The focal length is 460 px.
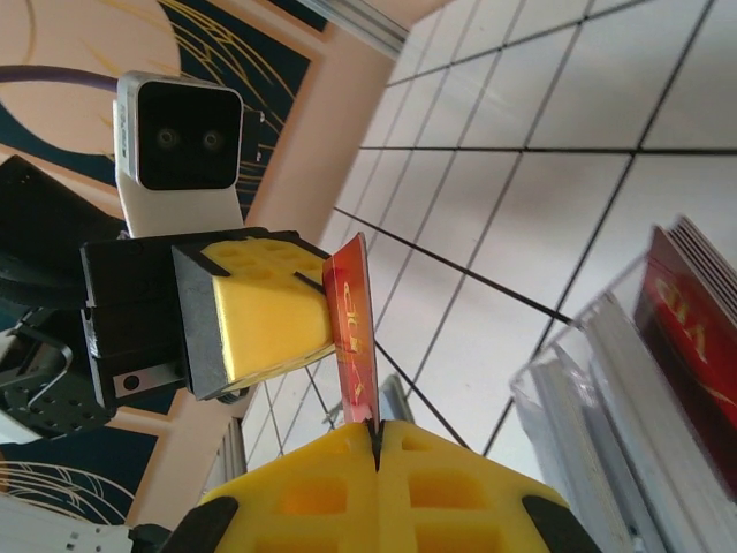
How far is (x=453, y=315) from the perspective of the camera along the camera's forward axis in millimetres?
348

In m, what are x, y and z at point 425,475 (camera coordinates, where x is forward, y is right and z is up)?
(0.069, 0.009, -0.030)

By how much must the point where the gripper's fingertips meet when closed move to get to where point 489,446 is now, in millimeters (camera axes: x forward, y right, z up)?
(177, 71, -64)

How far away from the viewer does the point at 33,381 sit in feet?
0.842

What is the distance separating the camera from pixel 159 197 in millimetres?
186

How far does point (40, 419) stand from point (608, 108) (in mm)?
393

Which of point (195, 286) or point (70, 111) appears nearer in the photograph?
point (195, 286)

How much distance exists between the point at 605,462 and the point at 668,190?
0.469 feet

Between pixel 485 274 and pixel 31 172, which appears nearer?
pixel 31 172

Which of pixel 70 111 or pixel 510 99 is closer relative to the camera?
pixel 510 99

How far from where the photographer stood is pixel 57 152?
0.650 m

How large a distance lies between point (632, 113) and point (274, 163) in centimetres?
58.5

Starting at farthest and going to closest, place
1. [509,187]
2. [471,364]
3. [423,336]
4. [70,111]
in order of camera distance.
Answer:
[70,111] → [423,336] → [509,187] → [471,364]

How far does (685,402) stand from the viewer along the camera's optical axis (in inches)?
5.84

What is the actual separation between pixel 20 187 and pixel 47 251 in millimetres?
31

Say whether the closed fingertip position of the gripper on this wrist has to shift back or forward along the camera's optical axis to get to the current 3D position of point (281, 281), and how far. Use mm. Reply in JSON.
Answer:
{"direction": "forward", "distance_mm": 51}

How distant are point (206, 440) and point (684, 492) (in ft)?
2.801

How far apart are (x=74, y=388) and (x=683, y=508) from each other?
0.285 metres

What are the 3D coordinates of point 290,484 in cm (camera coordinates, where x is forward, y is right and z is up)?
(6.9, -1.2, -3.1)

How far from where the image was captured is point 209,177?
19.0 centimetres

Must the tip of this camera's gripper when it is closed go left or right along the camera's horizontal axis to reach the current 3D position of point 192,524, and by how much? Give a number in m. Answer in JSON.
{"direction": "left", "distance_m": 0.024}

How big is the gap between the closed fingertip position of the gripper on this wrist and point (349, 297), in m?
0.033

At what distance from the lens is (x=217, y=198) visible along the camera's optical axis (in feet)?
0.657

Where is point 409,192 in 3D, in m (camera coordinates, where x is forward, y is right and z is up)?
(0.492, 0.045, 0.095)

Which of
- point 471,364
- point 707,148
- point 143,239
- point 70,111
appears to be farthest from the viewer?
point 70,111

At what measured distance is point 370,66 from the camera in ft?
2.479

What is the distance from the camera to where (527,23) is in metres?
0.390
